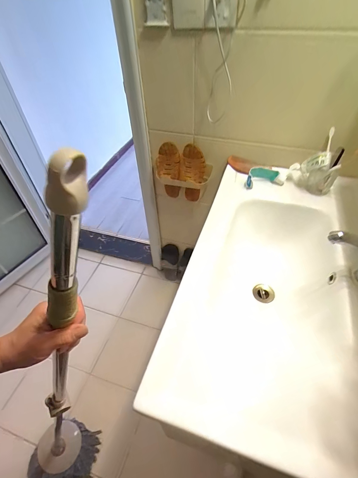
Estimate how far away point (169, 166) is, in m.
0.986
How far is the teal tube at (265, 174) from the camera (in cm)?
83.7
